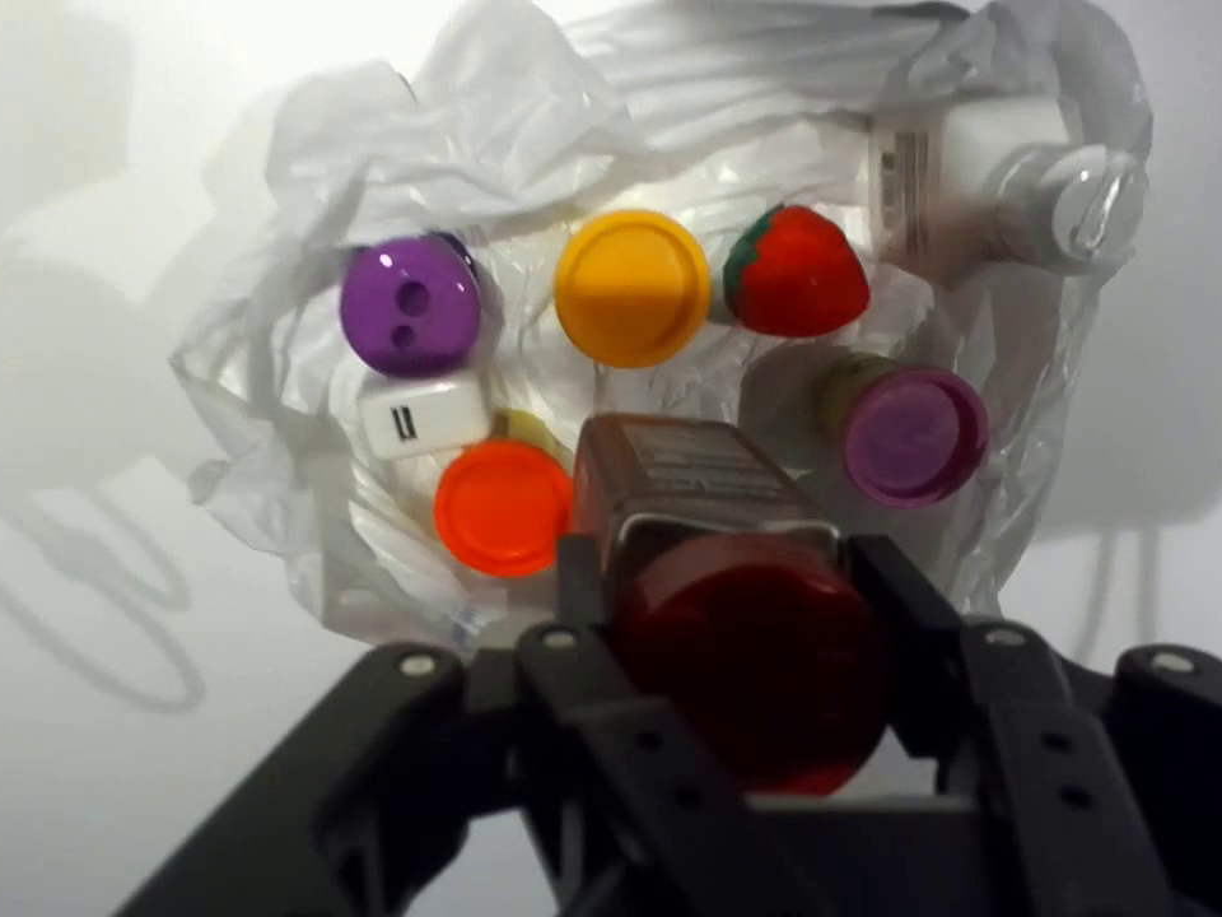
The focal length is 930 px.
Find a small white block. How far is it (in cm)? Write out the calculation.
Pixel: (425, 415)
Edge pixels: (360, 422), (487, 401)
Size in pixels = √((487 − 360)² + (422 − 401)²) = 129 px
Physical size ≈ 4.5 cm
Depth = focal length × physical size ÷ size in pixels = 930 × 4.5 ÷ 129 = 32.4 cm
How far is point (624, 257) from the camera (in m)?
0.301
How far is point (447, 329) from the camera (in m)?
0.302
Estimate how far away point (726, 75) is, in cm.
29.6
